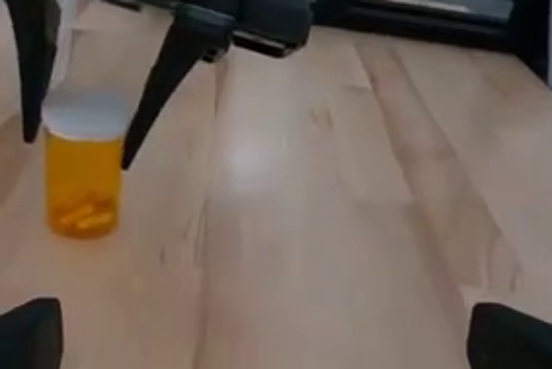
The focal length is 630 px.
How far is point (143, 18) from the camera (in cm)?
64.5
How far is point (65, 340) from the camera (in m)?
0.277
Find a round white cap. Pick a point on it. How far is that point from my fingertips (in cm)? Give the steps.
Where the fingertips would meet: at (278, 337), depth ≈ 11.0 cm
Round white cap: at (86, 116), depth ≈ 30.6 cm
Ahead = object depth − fingertip depth = 30.6 − 11.0 = 19.6 cm
Right of the fingertips ≈ -7.4 cm
Down from the fingertips ≈ -7.3 cm
Straight-line distance = √(ahead² + right² + down²) = √(19.6² + (-7.4)² + (-7.3)²) = 22.2 cm
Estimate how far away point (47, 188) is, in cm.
32.3
